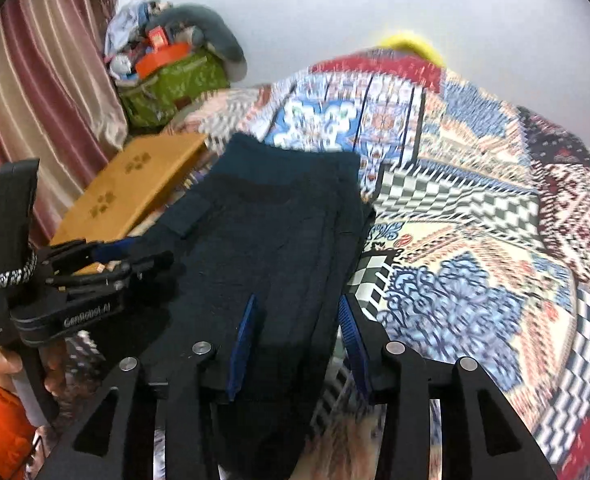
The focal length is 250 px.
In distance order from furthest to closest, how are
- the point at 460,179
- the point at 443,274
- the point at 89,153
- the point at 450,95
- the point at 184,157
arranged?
the point at 89,153, the point at 184,157, the point at 450,95, the point at 460,179, the point at 443,274

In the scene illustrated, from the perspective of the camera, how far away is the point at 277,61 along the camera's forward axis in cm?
110.3

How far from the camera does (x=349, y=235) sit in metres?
0.203

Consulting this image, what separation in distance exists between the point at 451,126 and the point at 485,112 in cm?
9.7

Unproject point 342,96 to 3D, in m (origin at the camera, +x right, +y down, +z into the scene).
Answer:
(0.077, -0.230, 0.352)

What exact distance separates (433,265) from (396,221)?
0.073 m

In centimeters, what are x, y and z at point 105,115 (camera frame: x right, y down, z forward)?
(-111.2, -72.9, 101.9)

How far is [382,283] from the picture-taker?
16.9cm

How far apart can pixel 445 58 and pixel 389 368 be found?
1240 millimetres

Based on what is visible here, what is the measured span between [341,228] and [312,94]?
0.963 feet

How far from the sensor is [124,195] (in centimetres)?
44.2

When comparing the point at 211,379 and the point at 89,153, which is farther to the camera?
the point at 89,153

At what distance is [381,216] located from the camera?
0.788ft

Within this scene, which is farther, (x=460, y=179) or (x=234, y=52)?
(x=234, y=52)

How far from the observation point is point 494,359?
102mm

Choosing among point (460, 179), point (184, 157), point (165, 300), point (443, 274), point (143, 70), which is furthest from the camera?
point (143, 70)

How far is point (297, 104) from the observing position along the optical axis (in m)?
0.382

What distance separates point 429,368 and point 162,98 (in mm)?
1419

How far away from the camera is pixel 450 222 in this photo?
0.585 ft

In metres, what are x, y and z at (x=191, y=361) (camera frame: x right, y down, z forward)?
(-0.034, 0.040, 0.070)

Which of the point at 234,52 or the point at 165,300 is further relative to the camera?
the point at 234,52

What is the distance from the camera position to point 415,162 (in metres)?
0.286

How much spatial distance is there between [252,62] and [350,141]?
1.240m
